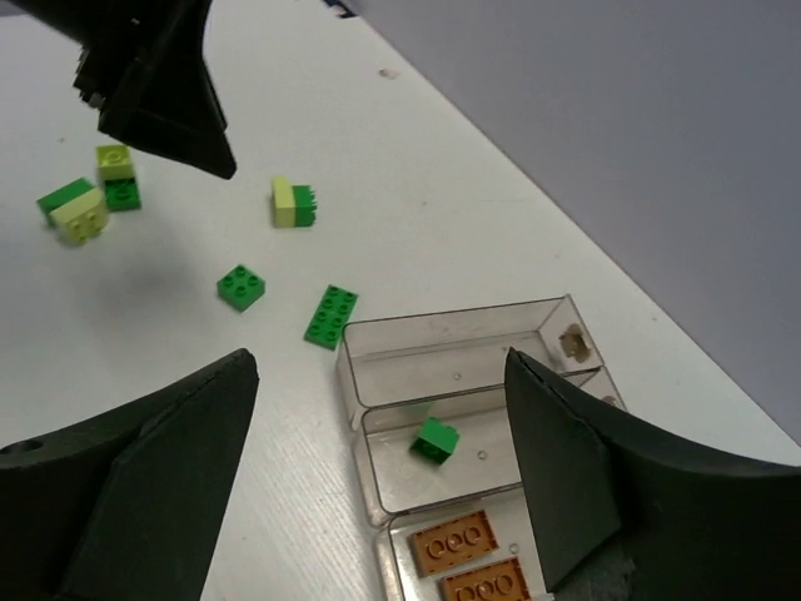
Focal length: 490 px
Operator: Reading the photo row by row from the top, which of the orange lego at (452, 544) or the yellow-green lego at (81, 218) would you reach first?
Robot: The yellow-green lego
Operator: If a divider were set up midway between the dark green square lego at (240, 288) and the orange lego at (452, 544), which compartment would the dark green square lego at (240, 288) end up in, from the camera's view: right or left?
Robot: Left
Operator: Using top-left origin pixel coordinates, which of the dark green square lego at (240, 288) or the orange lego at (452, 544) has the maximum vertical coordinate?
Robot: The orange lego
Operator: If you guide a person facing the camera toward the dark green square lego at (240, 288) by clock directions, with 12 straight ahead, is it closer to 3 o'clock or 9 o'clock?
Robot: 3 o'clock
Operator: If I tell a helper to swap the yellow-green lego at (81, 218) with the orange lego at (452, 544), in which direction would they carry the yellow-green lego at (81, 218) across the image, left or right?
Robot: Right
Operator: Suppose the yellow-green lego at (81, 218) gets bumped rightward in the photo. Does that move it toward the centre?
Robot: Yes
